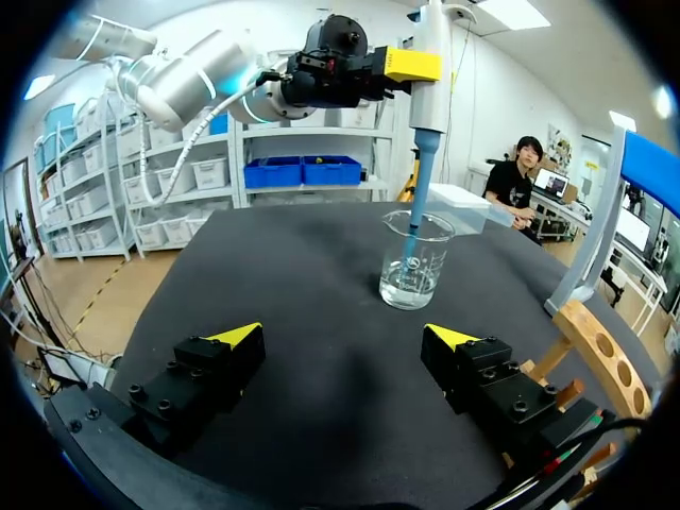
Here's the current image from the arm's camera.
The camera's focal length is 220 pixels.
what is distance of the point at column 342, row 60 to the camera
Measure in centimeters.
14.9 centimeters from the camera.

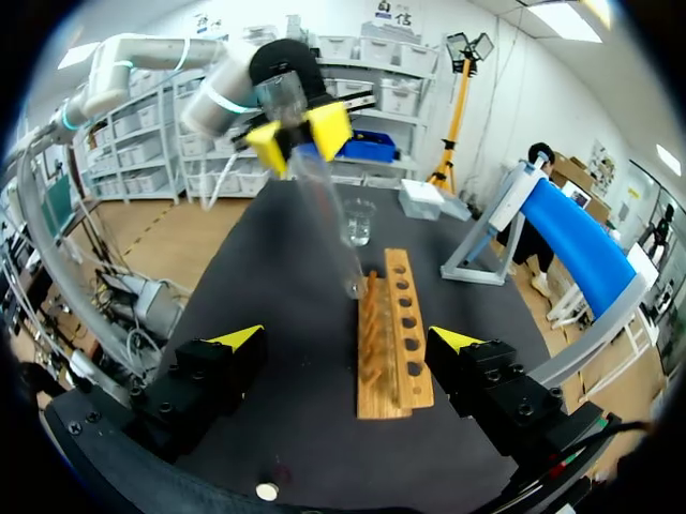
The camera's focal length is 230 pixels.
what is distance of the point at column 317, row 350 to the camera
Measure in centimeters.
29.8 centimeters from the camera.

